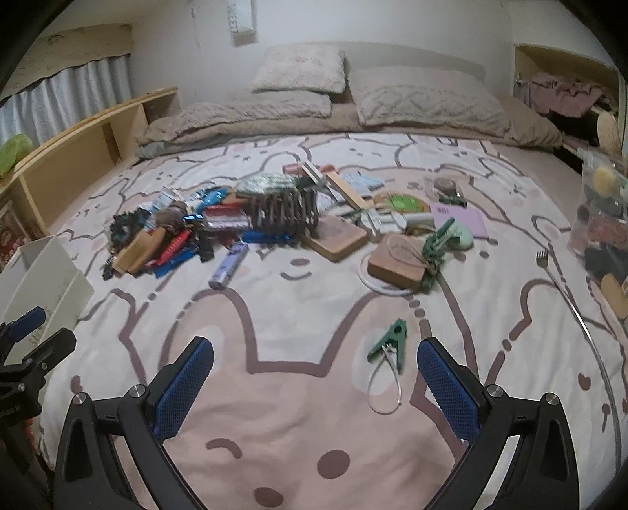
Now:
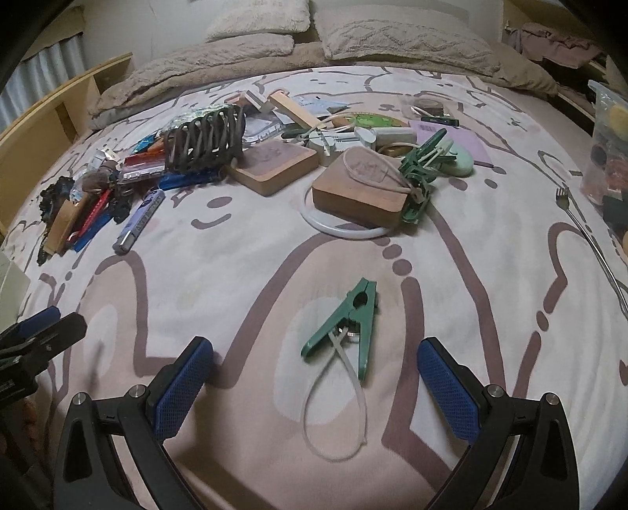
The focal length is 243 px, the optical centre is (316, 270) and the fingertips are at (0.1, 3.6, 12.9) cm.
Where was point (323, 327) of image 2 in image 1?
[378, 343]
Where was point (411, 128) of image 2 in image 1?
[430, 212]
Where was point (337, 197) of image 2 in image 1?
[383, 270]
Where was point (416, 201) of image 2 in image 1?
[430, 273]
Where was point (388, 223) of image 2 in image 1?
[413, 286]
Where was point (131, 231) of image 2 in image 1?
[226, 273]
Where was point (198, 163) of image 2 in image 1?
[280, 228]
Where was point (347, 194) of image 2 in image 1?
[389, 268]
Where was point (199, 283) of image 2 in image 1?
[295, 317]
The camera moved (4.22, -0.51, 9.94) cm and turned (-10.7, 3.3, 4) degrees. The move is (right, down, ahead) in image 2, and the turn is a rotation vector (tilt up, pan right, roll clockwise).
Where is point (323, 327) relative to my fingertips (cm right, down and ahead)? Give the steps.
In image 1: (378, 343)
Lens distortion: too large to triangulate
Depth by eye: about 11.3 cm
Right of the camera = (x - centre x) * depth / focal length = (323 - 316) * 11.3 / 243 = 0.3 cm
Down from the camera = (y - centre y) * depth / focal length = (327 - 270) * 11.3 / 243 = 2.7 cm
Offset = (right, down, depth) - fingertips = (0.3, 2.7, 11.3) - (0.1, 3.6, 12.9) = (0.2, -0.9, -1.6) cm
Would closing now pinch that exact spot? maybe
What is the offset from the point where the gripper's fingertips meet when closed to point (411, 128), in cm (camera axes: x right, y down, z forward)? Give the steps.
In image 1: (430, 212)
Lens distortion: too large to triangulate
Depth by eye: about 20.2 cm
Right of the camera: about 9.6 cm
Down from the camera: about -14.4 cm
Offset = (right, down, depth) - fingertips = (9.6, -14.4, 20.2) - (0.1, 3.6, 12.9) = (9.5, -18.0, 7.3) cm
Would closing now pinch that exact spot? no
